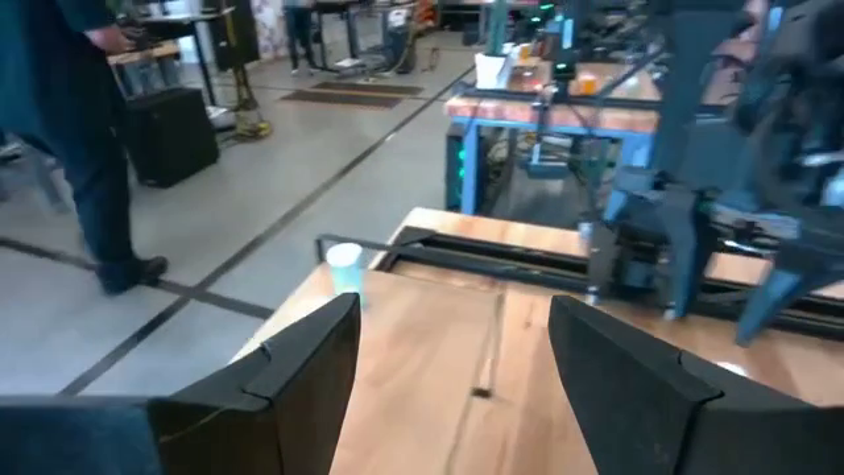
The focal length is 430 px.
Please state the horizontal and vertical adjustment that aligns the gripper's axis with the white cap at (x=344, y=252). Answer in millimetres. Go 82 millimetres left and 84 millimetres down.
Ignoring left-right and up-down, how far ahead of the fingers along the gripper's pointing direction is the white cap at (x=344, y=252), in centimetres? 25.7 centimetres along the approach axis.
